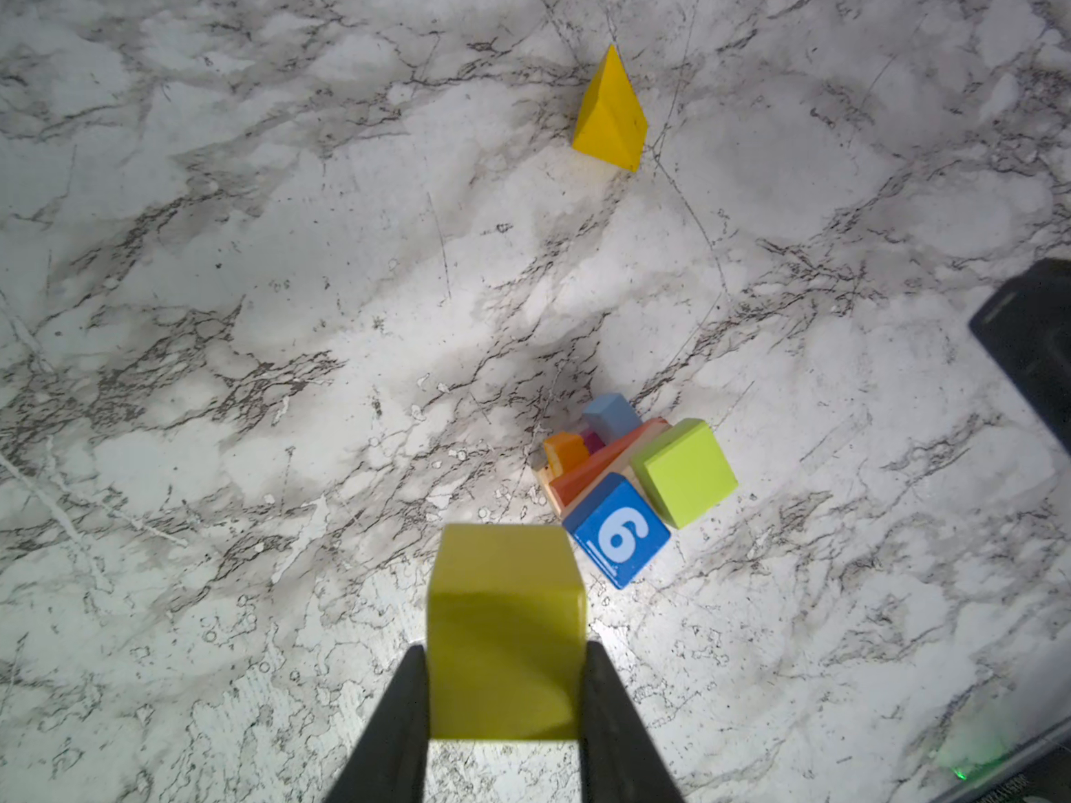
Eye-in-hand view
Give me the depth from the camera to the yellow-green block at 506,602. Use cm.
I'd estimate 8.5 cm.
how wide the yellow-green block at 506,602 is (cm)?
I'd estimate 2.9 cm.
